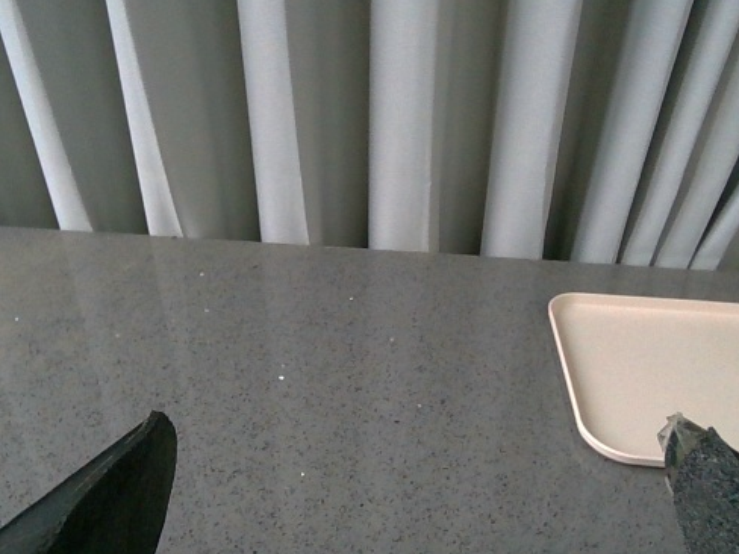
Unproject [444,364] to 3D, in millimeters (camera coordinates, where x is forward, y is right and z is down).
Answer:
(511, 64, 74)

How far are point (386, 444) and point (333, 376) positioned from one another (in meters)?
0.088

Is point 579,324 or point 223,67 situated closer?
point 579,324

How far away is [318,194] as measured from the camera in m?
0.688

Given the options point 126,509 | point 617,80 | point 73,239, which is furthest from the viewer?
point 73,239

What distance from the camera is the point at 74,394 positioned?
1.549 feet

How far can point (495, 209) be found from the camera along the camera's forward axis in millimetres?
684

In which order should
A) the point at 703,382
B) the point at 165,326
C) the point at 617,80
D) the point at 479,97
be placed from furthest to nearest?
the point at 479,97, the point at 617,80, the point at 165,326, the point at 703,382

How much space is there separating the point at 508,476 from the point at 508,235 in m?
0.347

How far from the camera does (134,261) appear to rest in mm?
671

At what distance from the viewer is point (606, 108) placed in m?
0.617

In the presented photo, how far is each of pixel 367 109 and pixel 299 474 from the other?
0.405m

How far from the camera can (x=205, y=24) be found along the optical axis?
2.048 ft

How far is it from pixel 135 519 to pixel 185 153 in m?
0.636

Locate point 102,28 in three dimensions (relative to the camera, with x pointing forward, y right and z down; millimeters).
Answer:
(634, -278, -259)

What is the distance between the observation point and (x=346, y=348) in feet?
1.736

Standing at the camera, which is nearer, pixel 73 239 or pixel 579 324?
pixel 579 324

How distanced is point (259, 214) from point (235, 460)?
363 mm

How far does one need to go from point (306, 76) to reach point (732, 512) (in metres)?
0.588

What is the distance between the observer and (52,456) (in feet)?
1.353

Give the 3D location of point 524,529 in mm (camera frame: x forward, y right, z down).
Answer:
(364, 96, 155)

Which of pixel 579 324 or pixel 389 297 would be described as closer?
pixel 579 324

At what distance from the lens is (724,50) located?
54.4 cm
